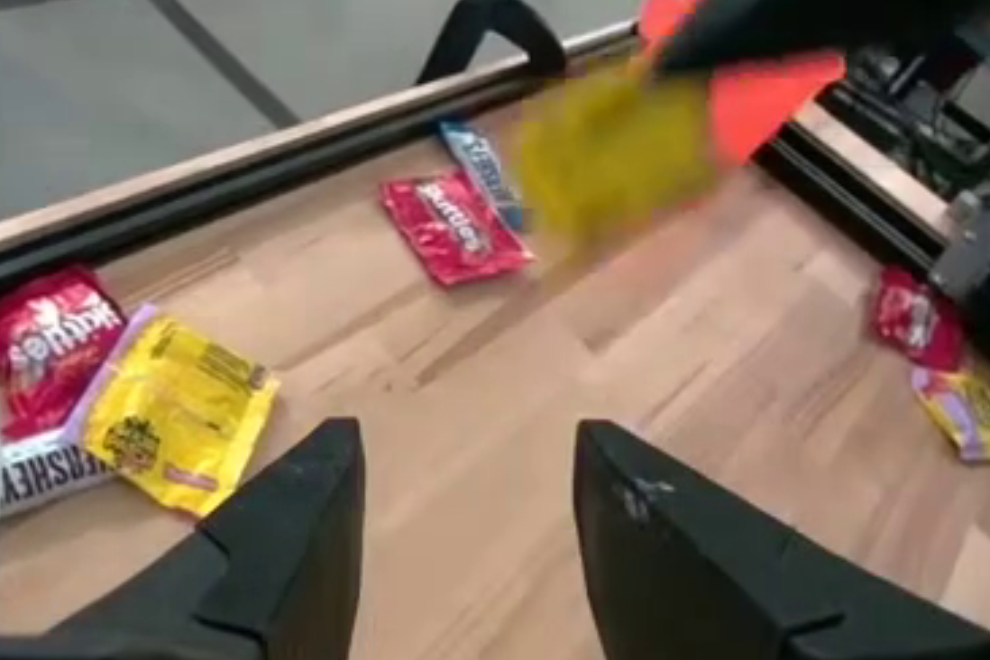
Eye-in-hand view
Q: If the red candy packet at column 455, row 233 were pushed straight toward the yellow crinkly foil candy packet at column 612, row 155, which way would it move from the camera's view, right or left?
A: right
Q: In 'the yellow crinkly foil candy packet at column 612, row 155 is ___ the camera than the red candy packet at column 455, row 233', which phrase, farther from or closer to, would make the sentence wrong?
A: farther from
Q: In a pixel editor, which arrow, left or right, would you hold to drag a marker placed on the yellow crinkly foil candy packet at column 612, row 155 over to the red candy packet at column 455, row 233?
A: left
